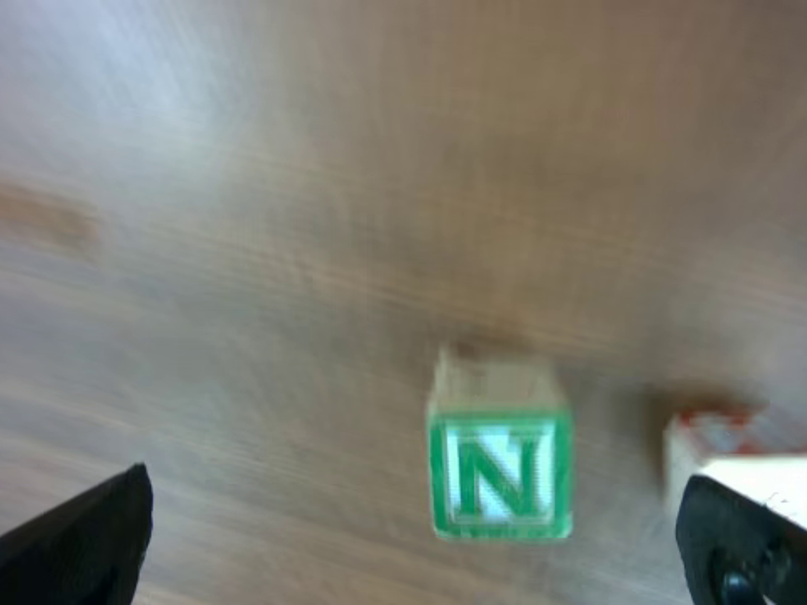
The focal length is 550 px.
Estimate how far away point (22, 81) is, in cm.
16.8
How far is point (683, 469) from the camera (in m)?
0.158
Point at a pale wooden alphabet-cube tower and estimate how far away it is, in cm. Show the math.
Position in the image: (500, 422)
Opposite edges: (429, 443), (569, 443)
Size in pixels = 569 − 429 = 140 px
True size ≈ 2.9 cm
Distance = focal length × true size / size in pixels = 550 × 2.9 / 140 = 11.4 cm
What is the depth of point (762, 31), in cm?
14.2
